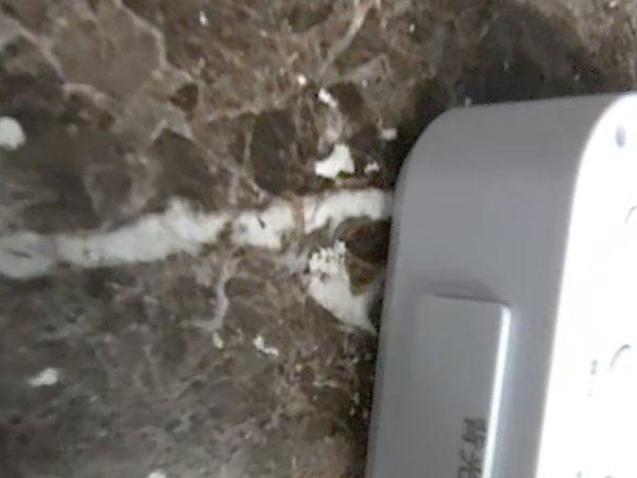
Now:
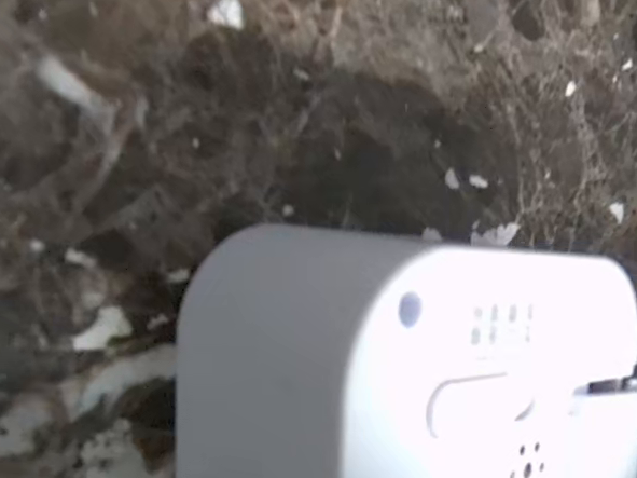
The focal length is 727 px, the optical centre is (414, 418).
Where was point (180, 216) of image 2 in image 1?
[395, 85]
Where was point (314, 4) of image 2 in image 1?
out of view
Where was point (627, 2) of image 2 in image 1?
out of view
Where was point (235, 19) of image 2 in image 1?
out of view
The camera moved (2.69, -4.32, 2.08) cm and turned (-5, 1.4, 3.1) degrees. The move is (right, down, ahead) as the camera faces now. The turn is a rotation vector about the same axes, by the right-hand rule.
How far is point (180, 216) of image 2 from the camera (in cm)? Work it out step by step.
Same point in image 1: (395, 85)
Lens distortion: small, but non-square pixels can throw off triangulation
Depth by eye ~ 11.7 cm
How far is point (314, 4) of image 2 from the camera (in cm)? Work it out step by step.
Same point in image 1: out of view, so can't triangulate
Depth by eye ~ 12.7 cm
